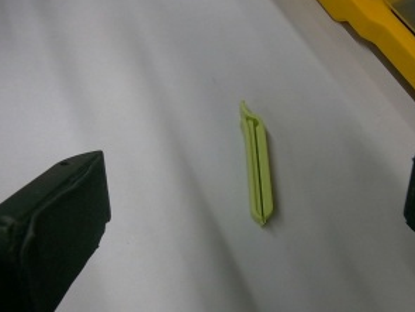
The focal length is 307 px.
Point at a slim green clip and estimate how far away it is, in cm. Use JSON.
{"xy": [256, 165], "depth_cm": 15.4}
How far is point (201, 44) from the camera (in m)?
0.203
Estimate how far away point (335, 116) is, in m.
0.180
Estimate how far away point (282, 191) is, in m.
0.160
